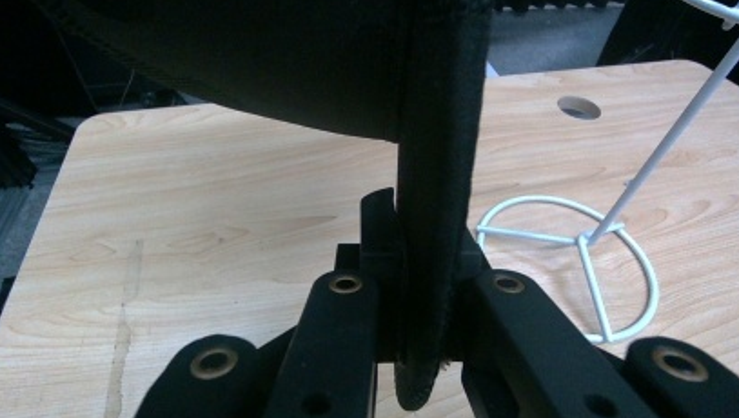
Tell me the distance from the viewpoint to the surface at column 580, row 15. Reply in plain English.
It's about 232.4 cm away.
What is the distance between the camera and the surface at column 111, row 251? Reply in plain English.
Around 29.7 cm.
Say whether the surface at column 68, row 240 is located less than 20 cm from the camera that shot this.
Nope
How far does the camera sit from the surface at column 354, row 277? Reply in plain English.
7.8 cm or so.
